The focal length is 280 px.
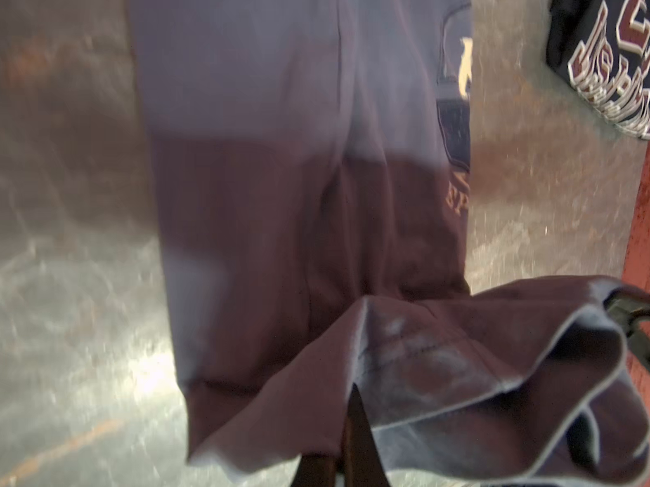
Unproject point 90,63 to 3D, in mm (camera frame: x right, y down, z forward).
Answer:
(-106, -77, 131)

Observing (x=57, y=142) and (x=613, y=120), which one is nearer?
(x=57, y=142)

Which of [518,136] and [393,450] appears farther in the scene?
[518,136]

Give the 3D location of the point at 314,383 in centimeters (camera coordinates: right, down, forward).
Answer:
(-0.3, 4.2, 8.9)

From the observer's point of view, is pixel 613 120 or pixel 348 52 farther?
pixel 613 120

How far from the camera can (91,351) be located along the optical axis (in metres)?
0.150

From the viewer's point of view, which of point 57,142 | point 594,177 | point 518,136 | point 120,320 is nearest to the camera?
point 57,142

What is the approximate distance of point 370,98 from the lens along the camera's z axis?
0.178m

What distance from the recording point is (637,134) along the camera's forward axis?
1.155ft

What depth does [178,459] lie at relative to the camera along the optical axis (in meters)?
0.178

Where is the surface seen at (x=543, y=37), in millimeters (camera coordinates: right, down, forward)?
(222, -196, 267)

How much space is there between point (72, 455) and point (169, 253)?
0.111 meters

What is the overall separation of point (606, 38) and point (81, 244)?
467 millimetres

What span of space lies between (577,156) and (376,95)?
0.323m

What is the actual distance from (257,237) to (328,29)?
0.392 ft

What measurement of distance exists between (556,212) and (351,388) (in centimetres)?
37.8

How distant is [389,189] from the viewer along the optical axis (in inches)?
7.73

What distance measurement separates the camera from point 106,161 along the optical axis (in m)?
0.139

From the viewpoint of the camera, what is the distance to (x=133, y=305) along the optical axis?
15.4cm

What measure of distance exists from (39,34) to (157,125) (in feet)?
0.166

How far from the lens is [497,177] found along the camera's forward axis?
269 mm

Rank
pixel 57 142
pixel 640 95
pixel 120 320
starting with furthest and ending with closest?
pixel 640 95 → pixel 120 320 → pixel 57 142

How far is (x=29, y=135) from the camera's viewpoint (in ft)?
0.417
